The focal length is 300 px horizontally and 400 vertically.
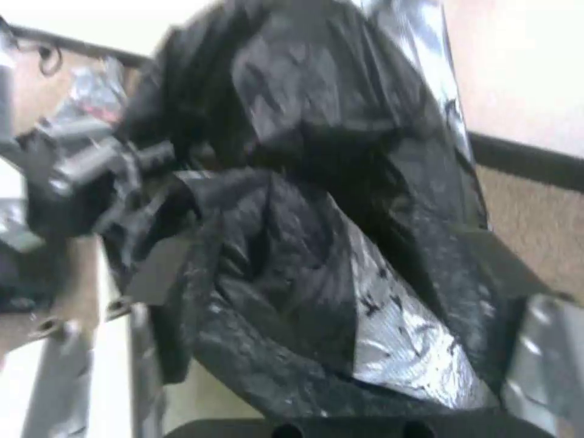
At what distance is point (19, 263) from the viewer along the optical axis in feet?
2.02

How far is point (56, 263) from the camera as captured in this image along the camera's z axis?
699 mm
